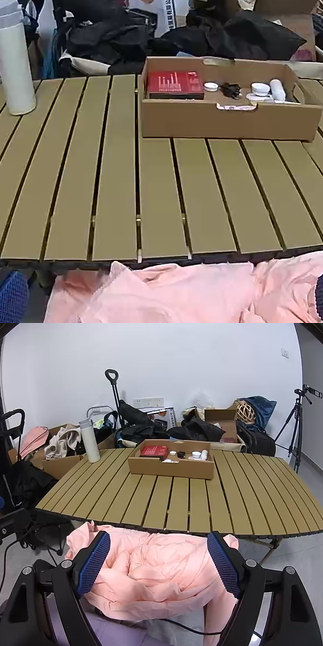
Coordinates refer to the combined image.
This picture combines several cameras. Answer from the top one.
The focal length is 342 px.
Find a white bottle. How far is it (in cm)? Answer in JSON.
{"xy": [12, 60], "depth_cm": 52.9}
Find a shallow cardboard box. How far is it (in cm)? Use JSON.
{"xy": [228, 121], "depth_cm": 54.4}
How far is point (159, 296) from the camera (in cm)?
32.1
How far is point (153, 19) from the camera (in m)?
1.020
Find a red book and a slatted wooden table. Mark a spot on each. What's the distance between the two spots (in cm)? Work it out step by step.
Red book: pixel (174, 83), depth ≈ 62.8 cm
Slatted wooden table: pixel (211, 202), depth ≈ 45.3 cm
Offset in the image plane ≈ 21.3 cm
Depth offset = 62.8 − 45.3 = 17.5 cm
Total distance = √(offset in the image plane² + depth offset²) = √(21.3² + 17.5²) = 27.6 cm
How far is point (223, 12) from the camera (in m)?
0.959
